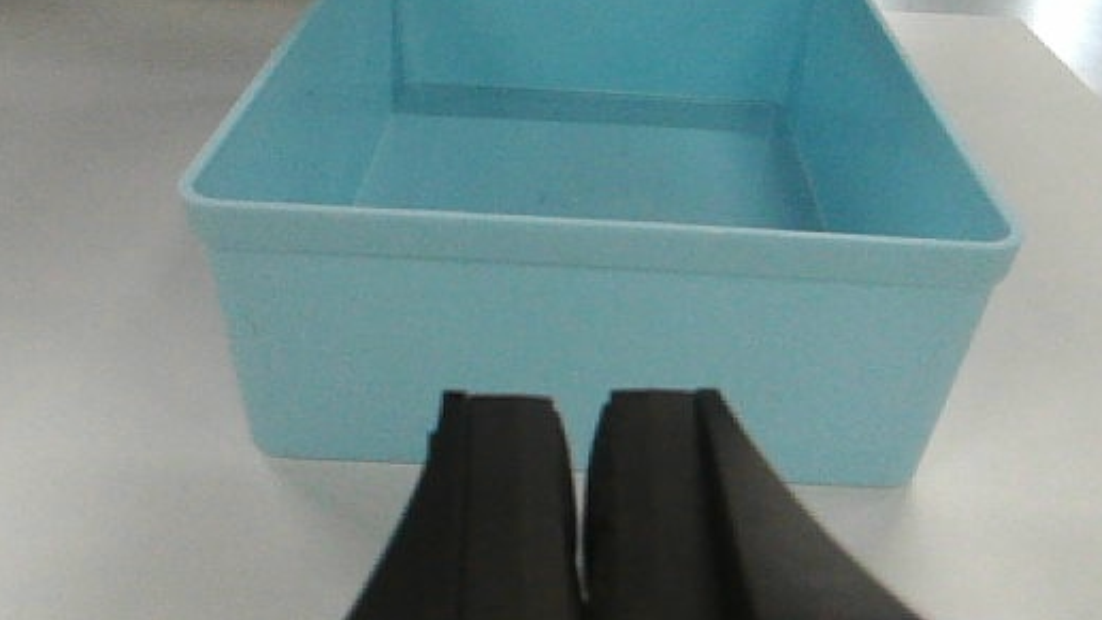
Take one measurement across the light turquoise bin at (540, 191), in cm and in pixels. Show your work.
Actual span ≈ 23.9 cm
Edges: (186, 173), (1008, 215)
Span in the image = √((1008 − 186)² + (215 − 173)²) = 823 px
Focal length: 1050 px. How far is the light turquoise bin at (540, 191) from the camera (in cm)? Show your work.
Distance = focal length × actual span ÷ span in the image = 1050 × 23.9 ÷ 823 = 30.5 cm
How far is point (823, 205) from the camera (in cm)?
49.8
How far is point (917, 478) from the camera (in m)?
0.37
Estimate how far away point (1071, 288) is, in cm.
47.3
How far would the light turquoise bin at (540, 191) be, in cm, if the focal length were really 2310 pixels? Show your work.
Distance = focal length × actual span ÷ span in the image = 2310 × 23.9 ÷ 823 = 67.1 cm
